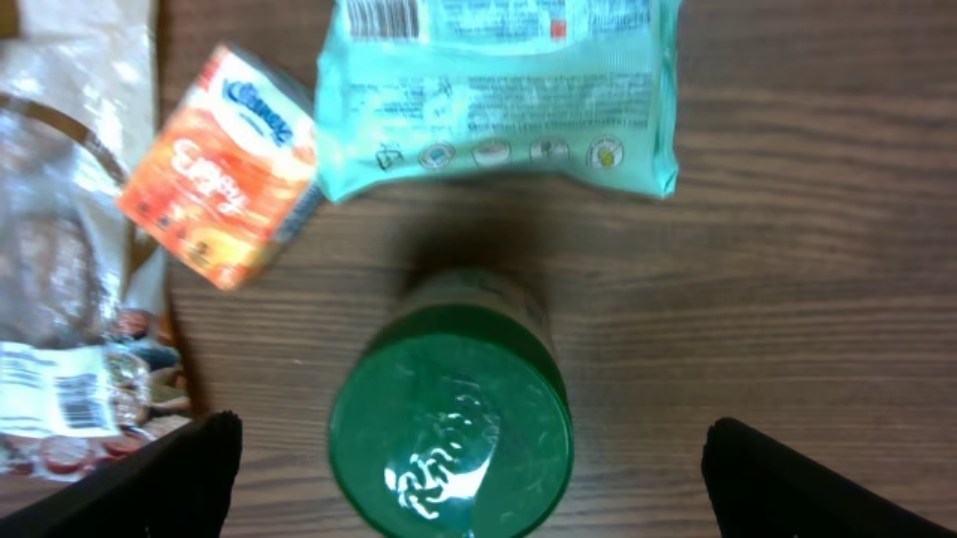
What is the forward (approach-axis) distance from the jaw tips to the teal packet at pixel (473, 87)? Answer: Estimated 10.1 cm.
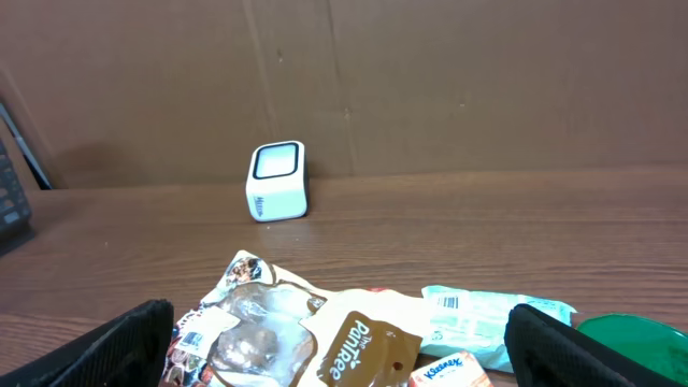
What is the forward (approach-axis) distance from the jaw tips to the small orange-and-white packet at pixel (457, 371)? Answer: Estimated 9.9 cm.
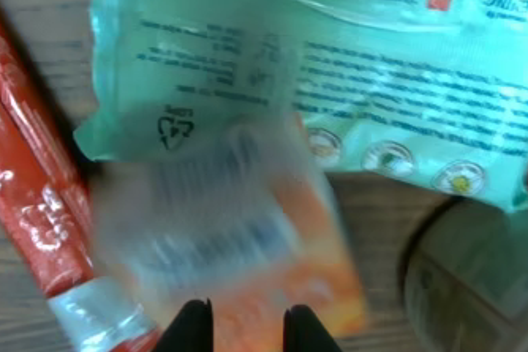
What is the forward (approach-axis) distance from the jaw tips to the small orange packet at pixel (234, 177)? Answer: Estimated 3.3 cm.
